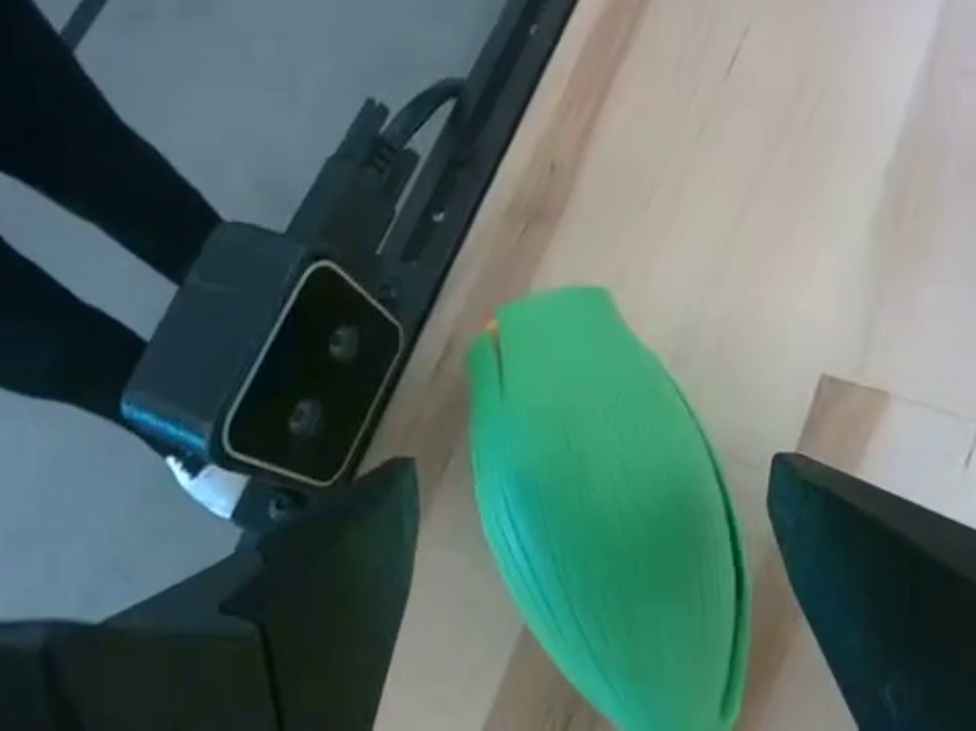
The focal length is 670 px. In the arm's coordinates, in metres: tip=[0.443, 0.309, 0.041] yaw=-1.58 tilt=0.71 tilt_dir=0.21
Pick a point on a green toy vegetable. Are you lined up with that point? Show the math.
Green toy vegetable: at (607, 514)
Where the gripper would land if lowered straight down: (599, 483)
Error right in the image ≈ 0.001 m
Error up in the image ≈ -0.005 m
Image right, in the arm's axes = (cos(yaw), sin(yaw)) = (cos(-1.58), sin(-1.58)) = (-0.009, -1.000)
Image up, in the arm's axes = (-sin(yaw), cos(yaw)) = (1.000, -0.009)
Move = error right × image right + error up × image up = 0.001 × (-0.009, -1.000) + (-0.005) × (1.000, -0.009) = (-0.005, -0.001) m
Goal = tip + move = (0.443, 0.309) + (-0.005, -0.001) = (0.438, 0.308) m
Distance to move = √((-0.005)² + (-0.001)²) = 0.005 m
Lined up (within 0.02 m)? 0.005 < 0.02, so yes
